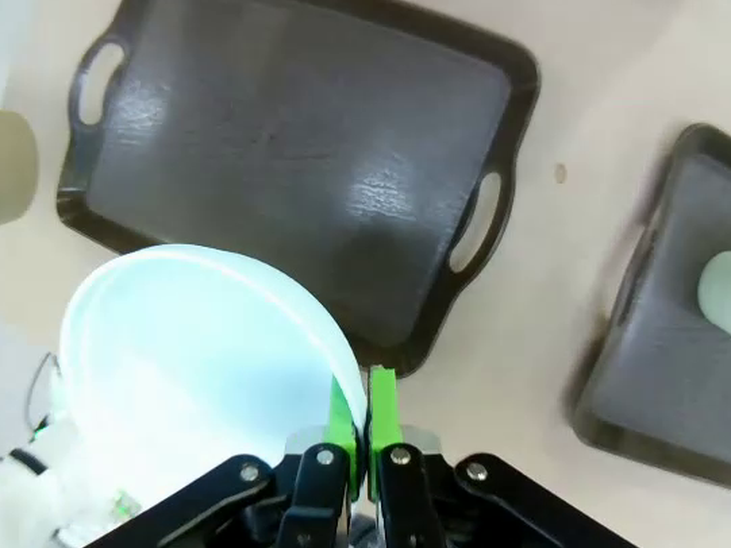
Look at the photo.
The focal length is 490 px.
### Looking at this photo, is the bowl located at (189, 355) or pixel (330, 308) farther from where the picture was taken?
Pixel (330, 308)

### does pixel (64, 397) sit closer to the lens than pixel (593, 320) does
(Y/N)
N

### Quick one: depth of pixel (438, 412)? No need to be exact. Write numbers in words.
Forty-two centimetres

